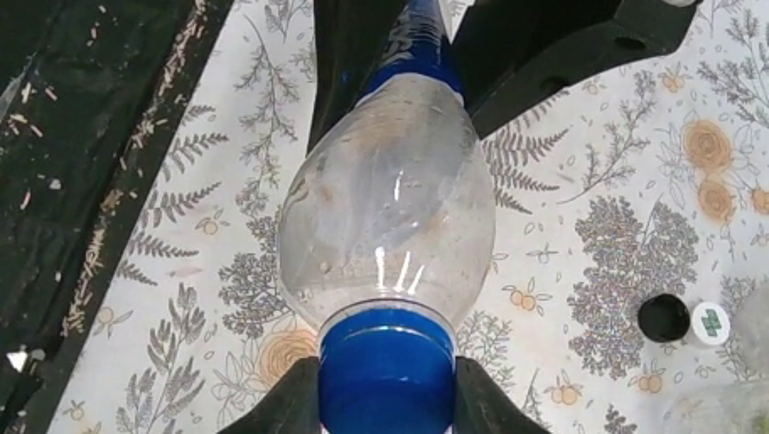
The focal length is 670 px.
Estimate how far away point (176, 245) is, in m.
0.37
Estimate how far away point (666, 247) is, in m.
0.44
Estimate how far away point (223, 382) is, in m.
0.36
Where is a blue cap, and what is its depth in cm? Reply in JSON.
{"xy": [385, 357], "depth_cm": 13.6}
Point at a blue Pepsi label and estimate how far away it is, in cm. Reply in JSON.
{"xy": [419, 44], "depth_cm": 20.8}
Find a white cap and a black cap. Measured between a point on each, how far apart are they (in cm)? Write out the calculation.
White cap: at (710, 325), depth ≈ 41.9 cm
Black cap: at (661, 314), depth ≈ 42.2 cm
Offset in the image plane ≈ 3.1 cm
Depth offset = 42.2 − 41.9 = 0.3 cm
Straight-line distance = √(offset in the image plane² + depth offset²) = √(3.1² + 0.3²) = 3.1 cm
